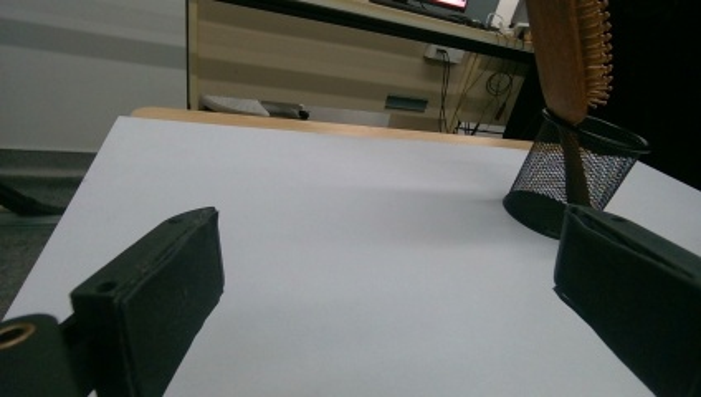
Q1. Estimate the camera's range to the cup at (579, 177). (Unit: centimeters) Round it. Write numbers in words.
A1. Thirty centimetres.

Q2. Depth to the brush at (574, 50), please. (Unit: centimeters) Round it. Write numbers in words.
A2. Twenty-five centimetres.

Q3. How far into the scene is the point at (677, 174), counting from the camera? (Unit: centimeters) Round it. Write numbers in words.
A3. One hundred twenty-two centimetres.

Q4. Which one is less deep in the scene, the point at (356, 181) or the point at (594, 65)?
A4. The point at (594, 65).

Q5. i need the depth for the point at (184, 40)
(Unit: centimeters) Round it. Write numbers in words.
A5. One hundred nineteen centimetres.

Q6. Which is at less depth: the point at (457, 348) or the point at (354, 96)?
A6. The point at (457, 348).

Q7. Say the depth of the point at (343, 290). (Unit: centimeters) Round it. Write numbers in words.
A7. Twenty-one centimetres.

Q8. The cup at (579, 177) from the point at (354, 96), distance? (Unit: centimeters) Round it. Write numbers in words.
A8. One hundred thirty-three centimetres.

